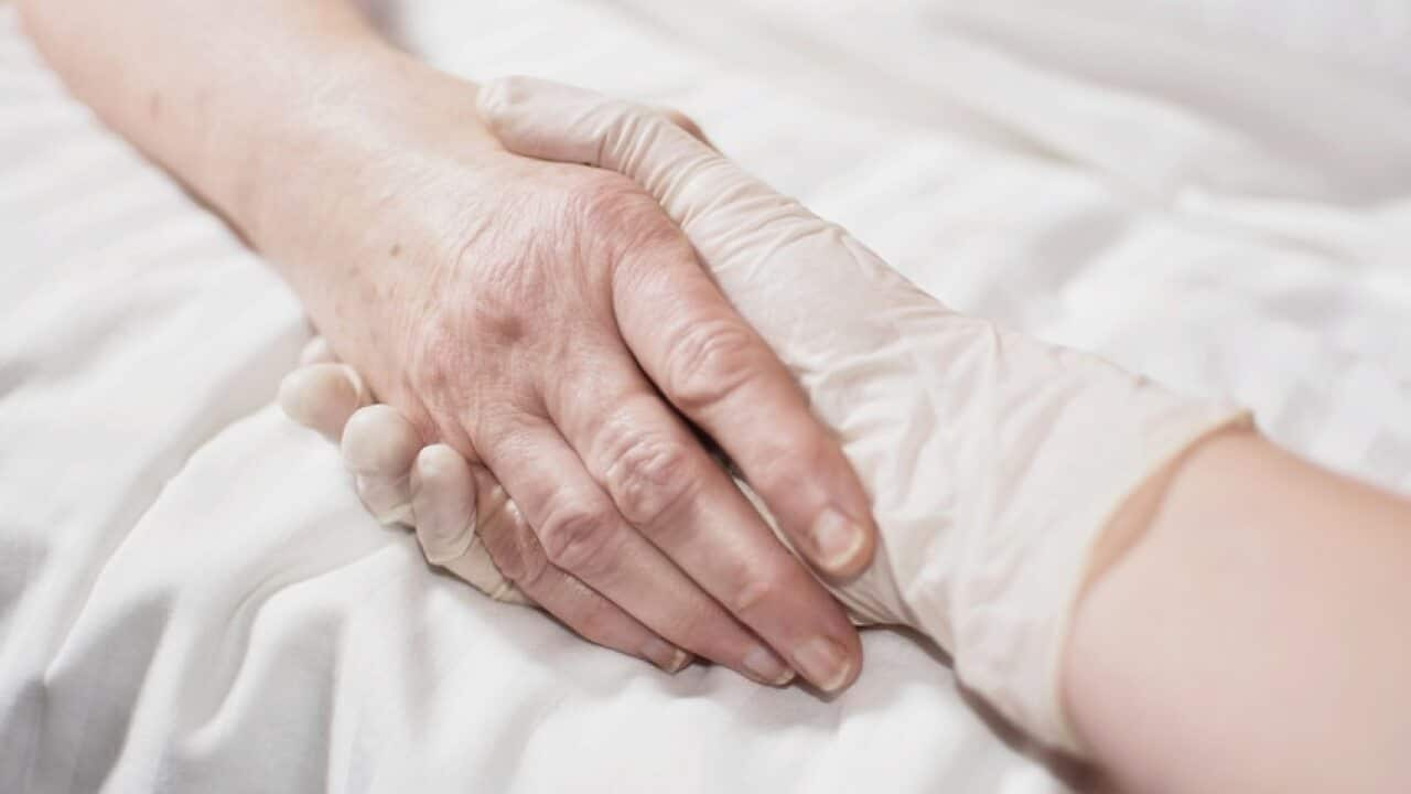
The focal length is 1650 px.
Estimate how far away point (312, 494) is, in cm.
48.5
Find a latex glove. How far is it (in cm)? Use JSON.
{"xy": [912, 403], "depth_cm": 44.5}
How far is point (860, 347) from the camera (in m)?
0.457
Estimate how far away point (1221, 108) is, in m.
0.598
